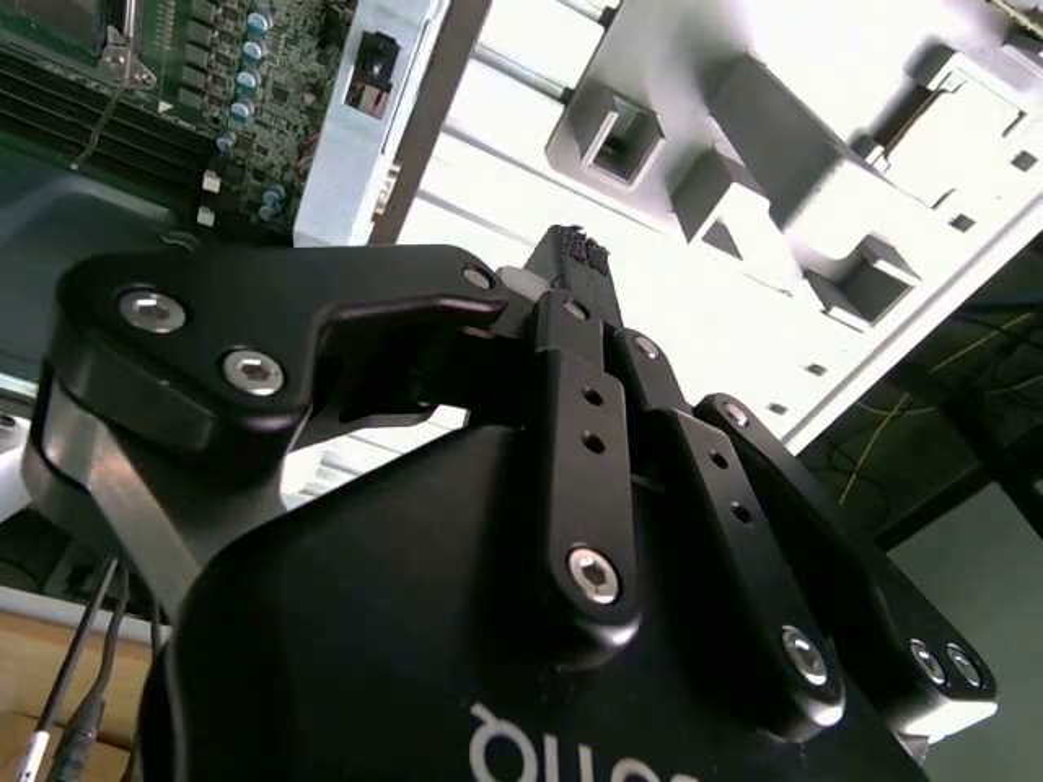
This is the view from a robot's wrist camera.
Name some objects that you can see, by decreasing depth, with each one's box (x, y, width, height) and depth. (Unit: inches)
black cable: [983, 357, 60, 55], 58.9 in
black cable: [47, 567, 83, 215], 19.8 in
black cable: [36, 557, 83, 174], 18.2 in
white metal panel: [422, 0, 618, 450], 16.3 in
white metal panel: [399, 192, 136, 75], 14.4 in
green circuit board: [0, 0, 355, 233], 11.5 in

